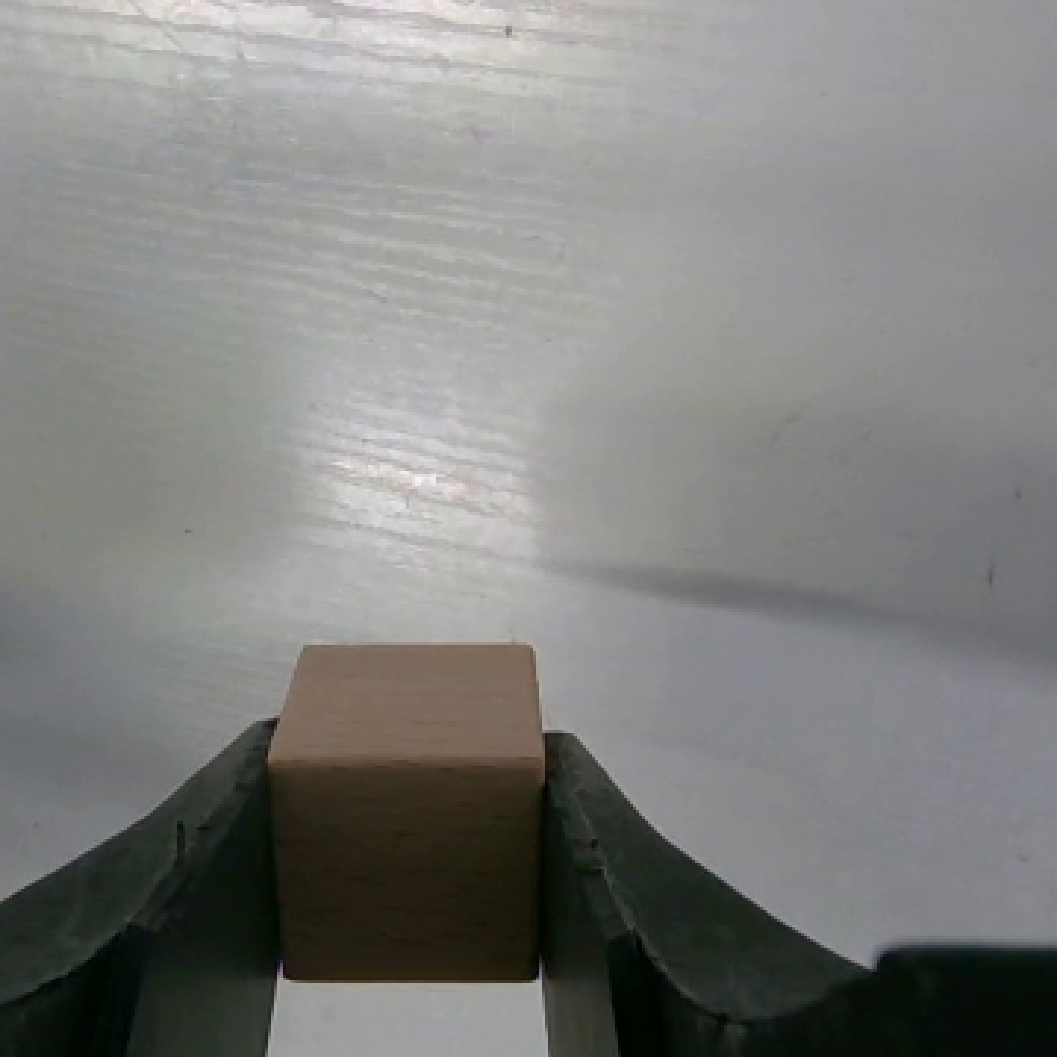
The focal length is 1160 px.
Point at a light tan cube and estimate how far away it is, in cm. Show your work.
Pixel: (410, 746)
Endpoints: (406, 646), (406, 981)
Apparent size = 981 − 646 = 335 px
True size ≈ 4.1 cm
Depth = focal length × true size / apparent size = 1160 × 4.1 / 335 = 14.2 cm
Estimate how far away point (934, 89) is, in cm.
15.5
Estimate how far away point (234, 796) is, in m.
0.116
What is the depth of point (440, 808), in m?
0.129
